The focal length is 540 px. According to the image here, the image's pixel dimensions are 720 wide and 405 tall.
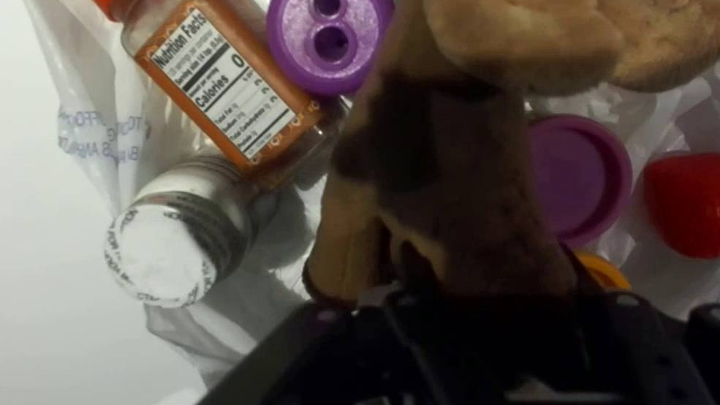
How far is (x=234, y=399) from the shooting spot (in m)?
0.09

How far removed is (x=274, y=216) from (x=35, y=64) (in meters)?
0.13

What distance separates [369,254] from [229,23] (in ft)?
0.35

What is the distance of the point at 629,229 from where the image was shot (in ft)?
0.78

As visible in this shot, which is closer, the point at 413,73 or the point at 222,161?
the point at 413,73

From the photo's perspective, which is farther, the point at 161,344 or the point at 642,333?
the point at 161,344

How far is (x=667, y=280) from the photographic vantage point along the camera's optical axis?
23.9cm

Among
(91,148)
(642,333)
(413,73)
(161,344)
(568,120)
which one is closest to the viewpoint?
(642,333)

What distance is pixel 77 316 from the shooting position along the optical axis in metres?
0.31

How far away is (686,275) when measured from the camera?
0.23m

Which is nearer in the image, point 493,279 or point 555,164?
point 493,279

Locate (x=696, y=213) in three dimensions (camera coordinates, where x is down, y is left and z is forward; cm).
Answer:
(0.5, -13.8, 21.3)

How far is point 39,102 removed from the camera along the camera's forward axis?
0.872 feet

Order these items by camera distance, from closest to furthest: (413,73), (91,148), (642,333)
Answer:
1. (642,333)
2. (413,73)
3. (91,148)

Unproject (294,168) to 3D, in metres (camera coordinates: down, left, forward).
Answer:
(-0.014, 0.026, 0.216)

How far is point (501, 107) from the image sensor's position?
120 millimetres

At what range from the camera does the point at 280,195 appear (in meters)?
0.25

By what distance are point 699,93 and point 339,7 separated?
0.16 m

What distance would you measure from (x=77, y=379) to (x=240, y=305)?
0.16m

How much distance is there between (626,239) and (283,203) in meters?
0.16

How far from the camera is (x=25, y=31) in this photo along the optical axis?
25.5 cm

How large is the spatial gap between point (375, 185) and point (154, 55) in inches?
4.56

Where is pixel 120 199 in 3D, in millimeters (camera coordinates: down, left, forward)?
(-1, 94, 216)
